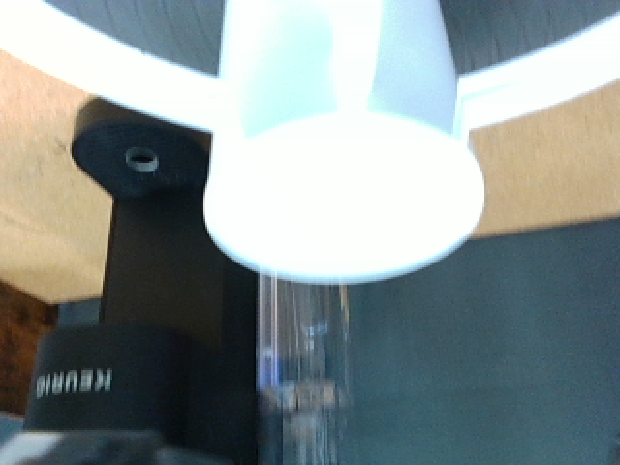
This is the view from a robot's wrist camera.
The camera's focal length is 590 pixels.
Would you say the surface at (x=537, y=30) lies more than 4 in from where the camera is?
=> Yes
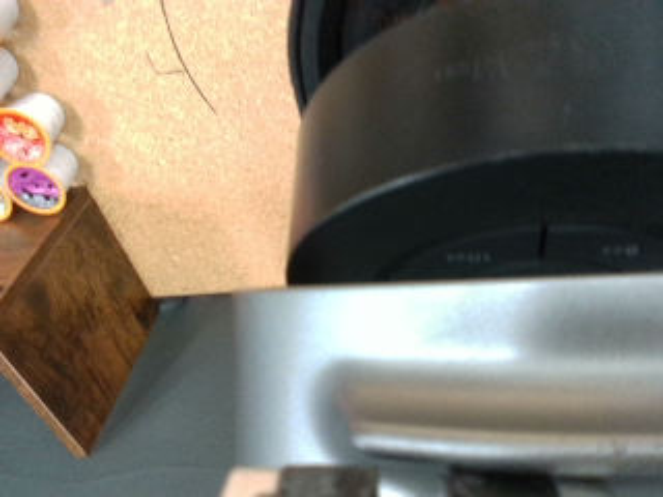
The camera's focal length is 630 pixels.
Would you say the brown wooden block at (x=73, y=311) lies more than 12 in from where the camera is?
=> Yes
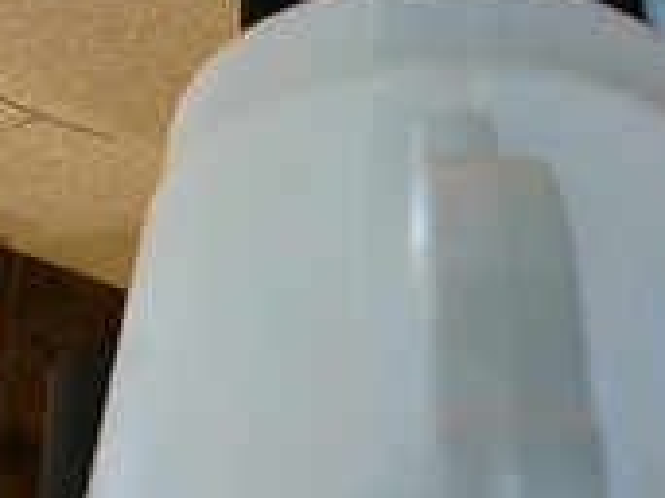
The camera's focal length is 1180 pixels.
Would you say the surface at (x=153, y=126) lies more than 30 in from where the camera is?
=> No
